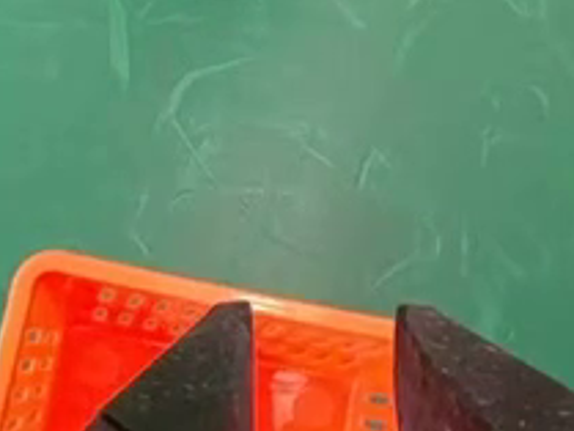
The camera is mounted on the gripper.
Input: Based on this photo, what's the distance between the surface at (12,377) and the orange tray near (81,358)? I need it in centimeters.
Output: As the crow flies, the surface at (12,377) to the orange tray near (81,358) is 5.5 cm.
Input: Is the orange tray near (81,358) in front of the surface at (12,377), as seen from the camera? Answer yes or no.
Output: No.
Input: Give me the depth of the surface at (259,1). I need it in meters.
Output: The range from the camera to the surface at (259,1) is 0.277 m.
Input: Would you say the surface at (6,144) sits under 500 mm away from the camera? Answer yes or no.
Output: Yes.
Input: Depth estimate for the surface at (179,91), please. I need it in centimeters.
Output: In camera coordinates, the surface at (179,91) has a depth of 26.8 cm.
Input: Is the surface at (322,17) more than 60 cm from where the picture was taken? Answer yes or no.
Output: No.
